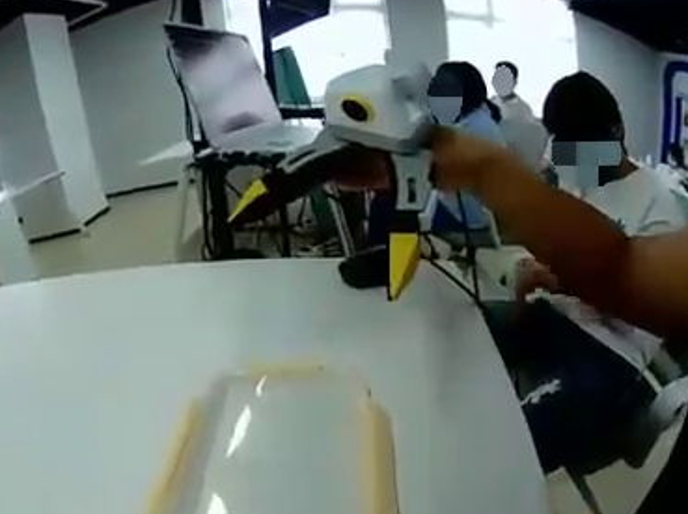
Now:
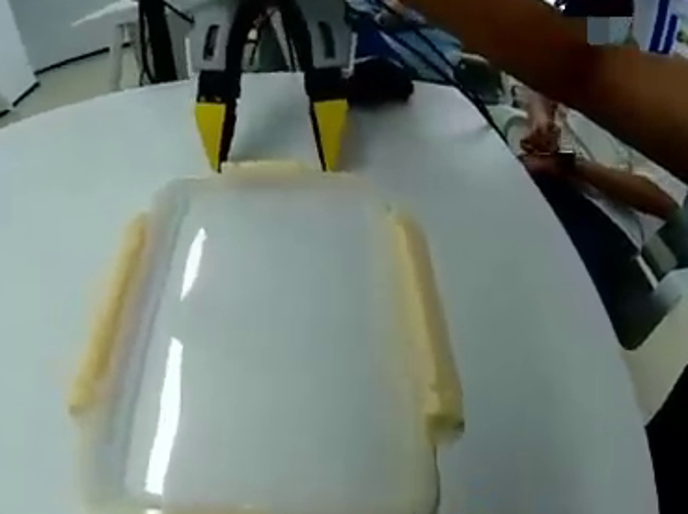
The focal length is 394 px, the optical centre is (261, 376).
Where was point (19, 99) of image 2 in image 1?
[90, 220]
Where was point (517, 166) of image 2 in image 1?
[488, 343]
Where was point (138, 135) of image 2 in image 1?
[198, 318]
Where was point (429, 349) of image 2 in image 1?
[376, 493]
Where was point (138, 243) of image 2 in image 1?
[198, 413]
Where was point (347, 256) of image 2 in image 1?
[334, 431]
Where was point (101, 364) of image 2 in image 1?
[171, 491]
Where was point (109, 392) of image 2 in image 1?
[174, 508]
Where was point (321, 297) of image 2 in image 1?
[313, 459]
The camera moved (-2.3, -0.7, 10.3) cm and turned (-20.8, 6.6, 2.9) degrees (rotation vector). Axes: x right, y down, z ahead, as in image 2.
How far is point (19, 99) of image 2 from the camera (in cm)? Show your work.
Same point in image 1: (90, 220)
Lens distortion: too large to triangulate
Depth by eye ~ 247.9 cm
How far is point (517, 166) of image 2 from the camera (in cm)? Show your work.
Same point in image 1: (488, 343)
Lens distortion: too large to triangulate
Depth by eye ~ 23.5 cm
